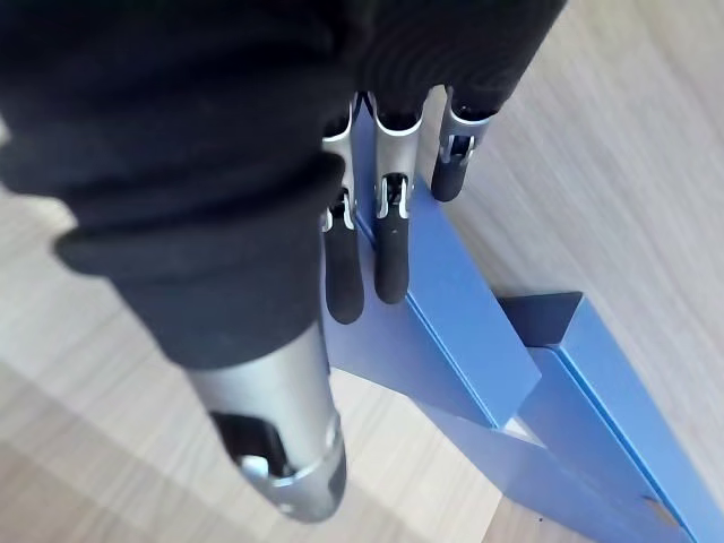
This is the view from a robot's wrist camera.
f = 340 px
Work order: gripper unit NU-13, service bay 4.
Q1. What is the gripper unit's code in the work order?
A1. NU-13

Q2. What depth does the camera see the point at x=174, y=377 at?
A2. Approximately 11.6 inches.

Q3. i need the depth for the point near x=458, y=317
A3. The point near x=458, y=317 sits about 5.6 inches away.

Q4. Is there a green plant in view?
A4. No

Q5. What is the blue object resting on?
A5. A light wood-look surface

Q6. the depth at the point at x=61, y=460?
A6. Close to 9.7 inches.

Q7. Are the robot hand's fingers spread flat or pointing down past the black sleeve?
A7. Pointing down past the sleeve

